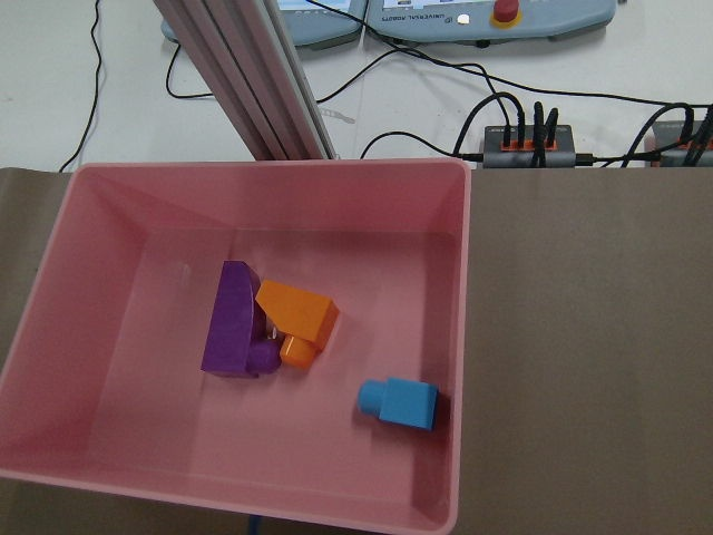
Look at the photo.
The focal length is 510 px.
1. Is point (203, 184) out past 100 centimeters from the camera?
no
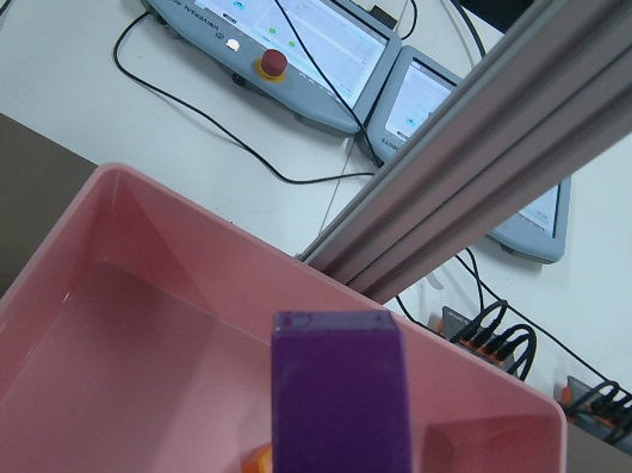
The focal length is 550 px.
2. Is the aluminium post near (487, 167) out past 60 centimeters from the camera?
no
